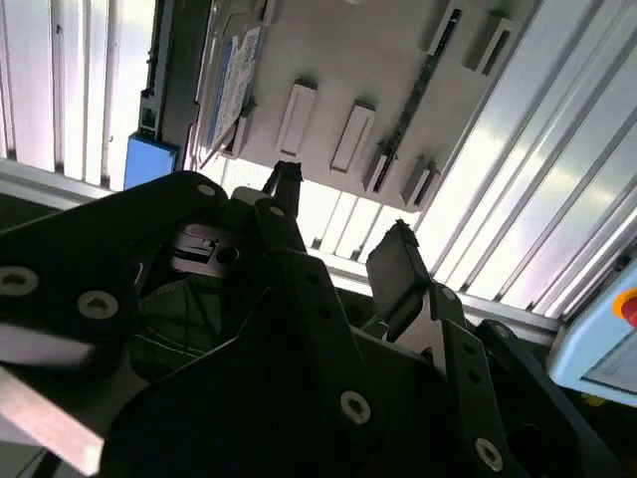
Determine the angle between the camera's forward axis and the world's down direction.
32 deg

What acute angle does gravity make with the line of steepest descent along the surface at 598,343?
88 deg

